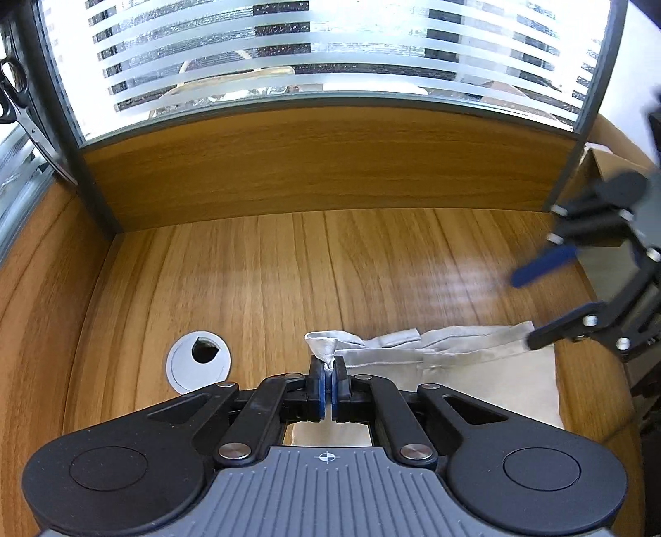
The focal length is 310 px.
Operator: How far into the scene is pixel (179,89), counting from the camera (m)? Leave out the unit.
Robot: 0.207
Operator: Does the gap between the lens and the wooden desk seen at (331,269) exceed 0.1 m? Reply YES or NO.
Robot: YES
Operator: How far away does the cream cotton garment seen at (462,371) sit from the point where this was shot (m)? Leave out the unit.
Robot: 0.236
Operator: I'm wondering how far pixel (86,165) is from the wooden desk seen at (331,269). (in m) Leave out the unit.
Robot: 0.289
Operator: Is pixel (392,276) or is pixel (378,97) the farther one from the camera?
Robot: pixel (392,276)
